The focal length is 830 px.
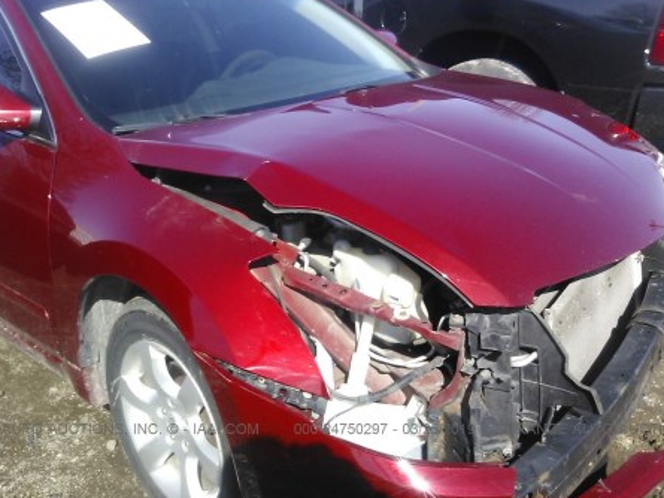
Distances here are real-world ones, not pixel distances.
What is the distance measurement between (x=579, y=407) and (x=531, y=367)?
0.50 feet

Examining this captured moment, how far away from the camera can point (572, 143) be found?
2598 mm

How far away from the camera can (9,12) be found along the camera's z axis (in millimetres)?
2798

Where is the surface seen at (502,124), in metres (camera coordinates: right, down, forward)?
(0.54, -0.39, 2.67)

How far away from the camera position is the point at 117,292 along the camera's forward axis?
2453 mm

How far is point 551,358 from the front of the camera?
215 cm

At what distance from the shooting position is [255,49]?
9.98 ft

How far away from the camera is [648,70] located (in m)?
4.47

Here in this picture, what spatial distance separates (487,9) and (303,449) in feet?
11.8

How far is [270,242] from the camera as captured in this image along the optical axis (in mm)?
2141

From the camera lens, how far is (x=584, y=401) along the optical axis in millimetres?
2157

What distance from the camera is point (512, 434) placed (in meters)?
2.05

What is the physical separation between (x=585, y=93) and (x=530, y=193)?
2687 millimetres

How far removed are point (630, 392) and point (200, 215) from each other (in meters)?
1.25

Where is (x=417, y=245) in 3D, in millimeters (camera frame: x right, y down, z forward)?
(201, -9, 1996)

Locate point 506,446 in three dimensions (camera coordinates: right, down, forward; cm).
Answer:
(42, 47, 203)

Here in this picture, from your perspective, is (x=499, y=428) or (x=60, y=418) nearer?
(x=499, y=428)

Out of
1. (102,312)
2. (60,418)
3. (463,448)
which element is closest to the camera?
(463,448)

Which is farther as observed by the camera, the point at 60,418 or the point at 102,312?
the point at 60,418

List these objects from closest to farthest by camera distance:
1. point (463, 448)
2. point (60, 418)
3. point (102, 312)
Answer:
point (463, 448), point (102, 312), point (60, 418)

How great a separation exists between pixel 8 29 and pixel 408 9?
9.78 feet

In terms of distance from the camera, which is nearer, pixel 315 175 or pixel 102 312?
pixel 315 175

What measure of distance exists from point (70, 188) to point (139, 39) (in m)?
0.66
